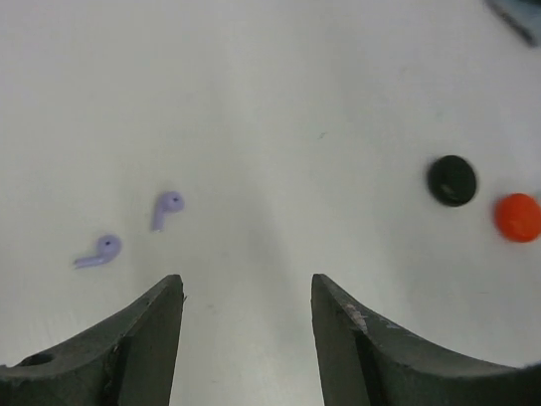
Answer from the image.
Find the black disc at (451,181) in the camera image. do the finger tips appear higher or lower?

lower

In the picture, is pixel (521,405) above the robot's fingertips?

no

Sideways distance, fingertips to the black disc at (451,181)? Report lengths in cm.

right: 18.7

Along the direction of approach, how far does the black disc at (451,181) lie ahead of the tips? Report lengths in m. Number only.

0.179

